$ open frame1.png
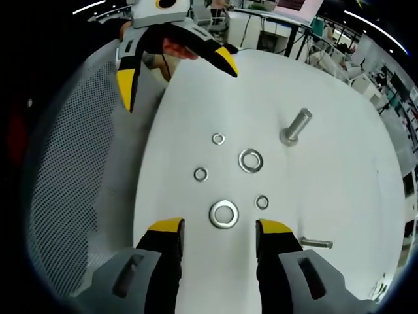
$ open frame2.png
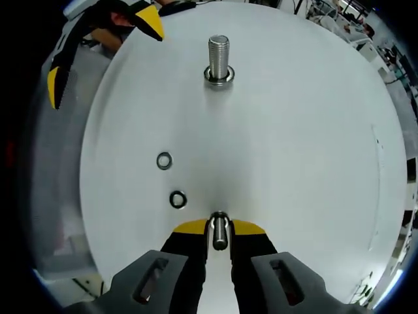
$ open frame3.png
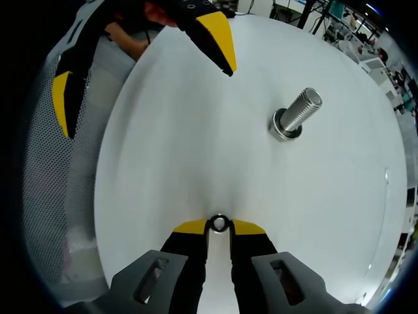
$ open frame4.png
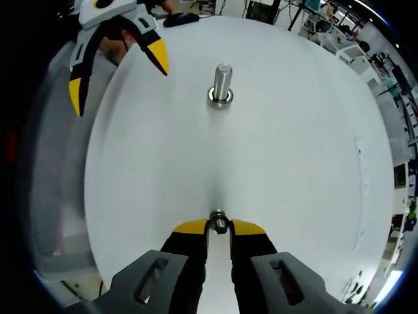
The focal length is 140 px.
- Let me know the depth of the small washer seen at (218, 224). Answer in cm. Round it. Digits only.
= 12
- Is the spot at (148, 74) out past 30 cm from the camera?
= no
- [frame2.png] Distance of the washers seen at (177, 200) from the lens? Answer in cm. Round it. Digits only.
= 14
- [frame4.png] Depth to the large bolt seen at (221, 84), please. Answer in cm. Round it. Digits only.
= 15
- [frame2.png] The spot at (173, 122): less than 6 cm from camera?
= no
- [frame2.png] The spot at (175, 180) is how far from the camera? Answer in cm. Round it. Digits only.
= 14
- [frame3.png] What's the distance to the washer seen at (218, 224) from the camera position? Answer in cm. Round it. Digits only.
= 12
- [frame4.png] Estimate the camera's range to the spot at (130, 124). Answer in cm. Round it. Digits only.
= 18
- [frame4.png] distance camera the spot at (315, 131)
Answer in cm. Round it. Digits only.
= 20
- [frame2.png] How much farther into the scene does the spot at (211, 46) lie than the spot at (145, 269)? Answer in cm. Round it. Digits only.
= 5
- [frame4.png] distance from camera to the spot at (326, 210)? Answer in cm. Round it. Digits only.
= 17
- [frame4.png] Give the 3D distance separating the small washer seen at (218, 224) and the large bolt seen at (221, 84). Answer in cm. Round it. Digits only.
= 15
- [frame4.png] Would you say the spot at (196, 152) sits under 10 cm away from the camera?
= no
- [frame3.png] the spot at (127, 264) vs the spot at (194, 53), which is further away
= spot at (194, 53)
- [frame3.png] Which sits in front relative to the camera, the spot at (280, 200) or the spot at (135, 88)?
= spot at (280, 200)
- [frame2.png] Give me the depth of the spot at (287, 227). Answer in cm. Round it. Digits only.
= 13
